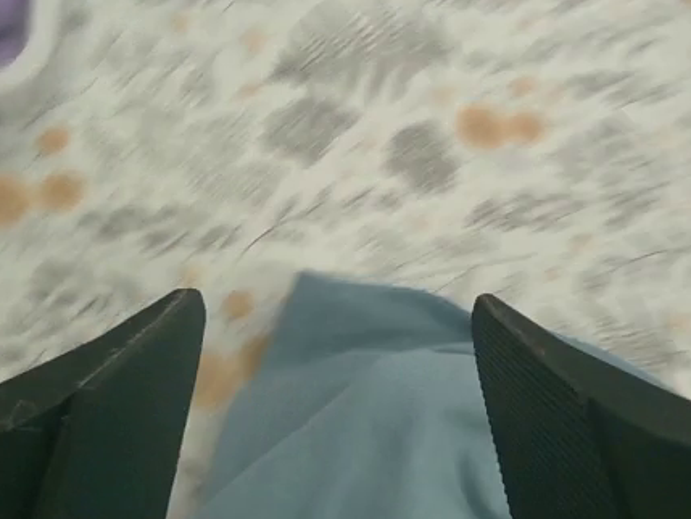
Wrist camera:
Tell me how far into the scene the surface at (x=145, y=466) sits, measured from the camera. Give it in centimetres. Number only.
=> 11.2
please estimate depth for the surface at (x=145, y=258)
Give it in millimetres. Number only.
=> 424
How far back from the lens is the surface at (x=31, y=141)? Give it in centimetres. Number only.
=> 43.0
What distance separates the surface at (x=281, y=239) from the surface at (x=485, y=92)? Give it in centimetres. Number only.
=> 21.3
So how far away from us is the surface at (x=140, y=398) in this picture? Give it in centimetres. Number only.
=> 10.9
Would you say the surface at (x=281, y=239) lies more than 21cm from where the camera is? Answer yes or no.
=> yes
